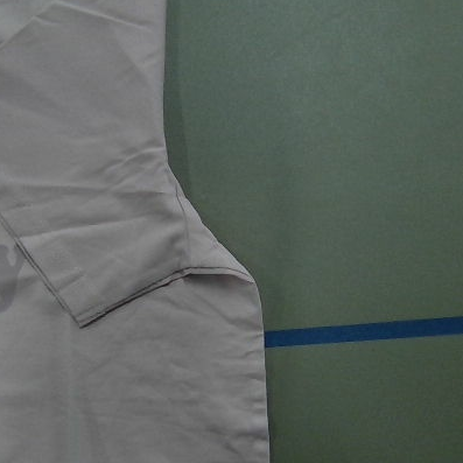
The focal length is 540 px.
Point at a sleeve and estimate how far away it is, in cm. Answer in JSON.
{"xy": [51, 130], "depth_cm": 34.4}
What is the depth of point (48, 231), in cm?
33.9
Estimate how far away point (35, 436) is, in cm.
33.4
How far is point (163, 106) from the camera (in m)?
0.335
